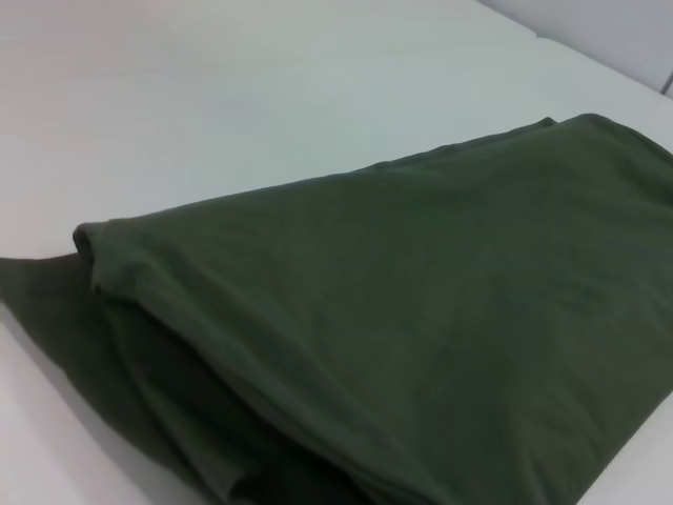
<question>Compare pixel <580, 85> with pixel <612, 192>: which one is closer to the camera? Tell me briefly.</question>
<answer>Pixel <612, 192> is the nearer one.</answer>
<question>Distance to pixel <263, 124> exceeds distance to pixel <488, 298> by how much? Tell me briefly.</question>
<answer>Around 0.105 meters deeper.</answer>
<question>Depth of pixel <442, 364> from the viewer? Tell me briefly.</question>
<answer>I'd say 0.303 meters.</answer>
